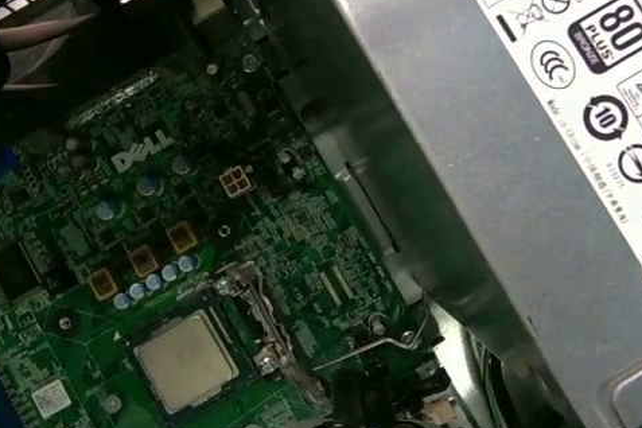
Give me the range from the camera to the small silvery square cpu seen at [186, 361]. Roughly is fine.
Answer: 21 centimetres
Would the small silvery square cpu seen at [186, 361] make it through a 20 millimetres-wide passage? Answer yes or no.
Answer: No
